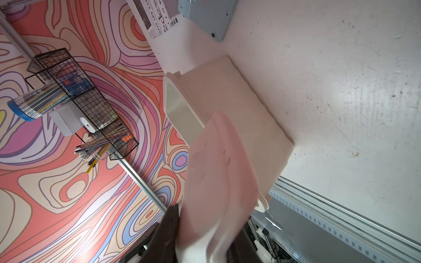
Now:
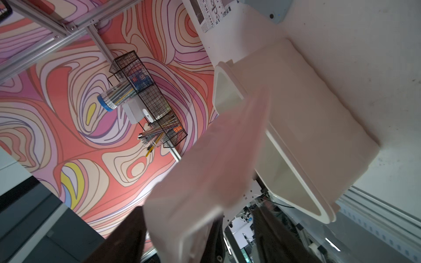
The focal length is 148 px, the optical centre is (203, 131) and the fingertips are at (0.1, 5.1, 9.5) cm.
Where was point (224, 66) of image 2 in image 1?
[171, 77]
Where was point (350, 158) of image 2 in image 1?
[276, 155]
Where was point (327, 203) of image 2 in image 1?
[262, 196]
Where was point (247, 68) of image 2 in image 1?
[194, 81]
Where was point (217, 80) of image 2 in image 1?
[166, 89]
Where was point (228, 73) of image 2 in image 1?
[176, 84]
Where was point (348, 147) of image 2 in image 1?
[274, 147]
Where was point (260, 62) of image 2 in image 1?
[205, 75]
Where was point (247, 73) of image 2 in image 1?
[193, 85]
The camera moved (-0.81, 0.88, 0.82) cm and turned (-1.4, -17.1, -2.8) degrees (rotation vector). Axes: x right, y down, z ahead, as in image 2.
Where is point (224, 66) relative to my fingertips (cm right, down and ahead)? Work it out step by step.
Match in image 1: (171, 77)
Lens distortion: small
Without the rotation = (171, 77) rotated by (1.4, 17.1, 2.8) degrees = (218, 73)
Shift in y = 73 − 66 = 7 px, too small to triangulate
Depth ≈ 25.0 cm
Right of the camera ≈ 3.5 cm
Down from the camera ≈ -10.3 cm
From the fingertips = (right, down, depth) − fingertips = (3.5, -10.3, 25.0) − (0.1, 5.1, 9.5) = (3.4, -15.4, 15.5) cm
Between the fingers? no
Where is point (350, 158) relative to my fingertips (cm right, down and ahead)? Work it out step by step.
Match in image 1: (276, 155)
Lens distortion: small
Without the rotation = (276, 155) rotated by (1.4, 17.1, 2.8) degrees = (341, 162)
Shift in x = 341 − 350 = -9 px, too small to triangulate
Depth ≈ 22.9 cm
Right of the camera ≈ 23.0 cm
Down from the camera ≈ 3.9 cm
From the fingertips = (right, down, depth) − fingertips = (23.0, 3.9, 22.9) − (0.1, 5.1, 9.5) = (22.9, -1.2, 13.4) cm
Between the fingers? no
